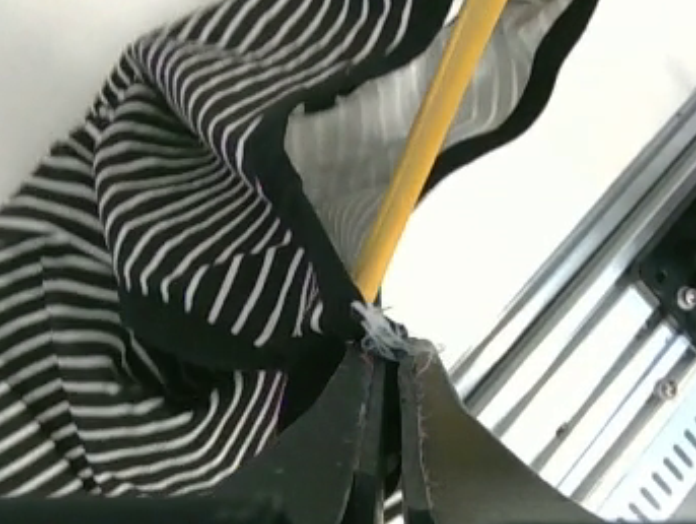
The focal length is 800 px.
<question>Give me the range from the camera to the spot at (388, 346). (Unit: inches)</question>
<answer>around 5.4 inches</answer>
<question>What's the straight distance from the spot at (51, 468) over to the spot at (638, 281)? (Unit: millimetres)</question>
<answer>around 315 millimetres</answer>
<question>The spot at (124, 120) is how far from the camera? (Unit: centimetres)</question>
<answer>around 33.8 centimetres</answer>
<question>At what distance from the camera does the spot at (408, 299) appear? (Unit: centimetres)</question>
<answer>around 40.8 centimetres</answer>
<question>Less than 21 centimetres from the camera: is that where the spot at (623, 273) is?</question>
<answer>no</answer>
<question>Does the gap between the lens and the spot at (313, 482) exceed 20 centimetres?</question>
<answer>no</answer>
